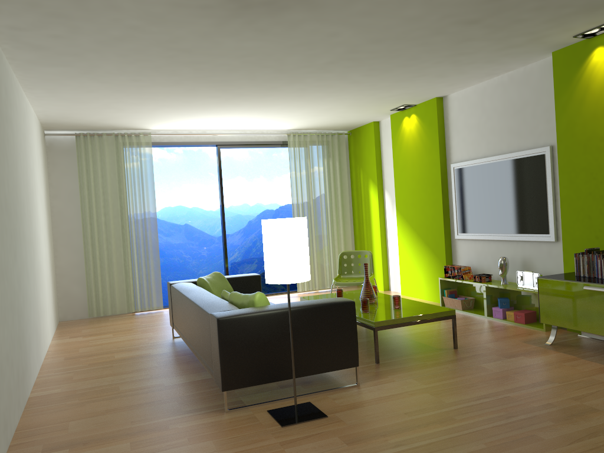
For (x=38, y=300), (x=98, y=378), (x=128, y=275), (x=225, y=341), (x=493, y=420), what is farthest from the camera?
(x=128, y=275)

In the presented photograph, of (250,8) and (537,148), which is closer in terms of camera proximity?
(250,8)

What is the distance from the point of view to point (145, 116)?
6625 millimetres

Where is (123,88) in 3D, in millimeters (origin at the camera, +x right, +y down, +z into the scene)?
(-1778, -1378, 5211)

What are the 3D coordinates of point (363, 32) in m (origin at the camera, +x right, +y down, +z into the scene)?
(0.47, -1.50, 4.05)

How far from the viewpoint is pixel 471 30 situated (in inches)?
164

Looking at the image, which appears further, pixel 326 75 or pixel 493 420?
pixel 326 75

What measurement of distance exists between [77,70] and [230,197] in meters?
9.86

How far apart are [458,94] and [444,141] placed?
23.9 inches

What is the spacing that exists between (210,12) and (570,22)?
280cm

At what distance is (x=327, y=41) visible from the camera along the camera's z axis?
165 inches

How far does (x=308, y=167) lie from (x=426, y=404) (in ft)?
18.5

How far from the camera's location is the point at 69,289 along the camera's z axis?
7.31 m

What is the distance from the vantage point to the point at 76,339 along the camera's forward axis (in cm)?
602

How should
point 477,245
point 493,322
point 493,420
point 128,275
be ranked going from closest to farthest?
point 493,420, point 493,322, point 477,245, point 128,275

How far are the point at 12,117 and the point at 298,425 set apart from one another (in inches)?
130

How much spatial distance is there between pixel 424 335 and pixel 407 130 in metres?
3.20

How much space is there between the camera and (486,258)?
240 inches

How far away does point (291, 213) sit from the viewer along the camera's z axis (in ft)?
47.5

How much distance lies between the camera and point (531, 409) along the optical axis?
3145 mm

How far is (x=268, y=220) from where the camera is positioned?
318 cm

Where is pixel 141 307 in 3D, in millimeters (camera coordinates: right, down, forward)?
(-2317, 1165, 7568)

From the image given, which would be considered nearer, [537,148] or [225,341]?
[225,341]
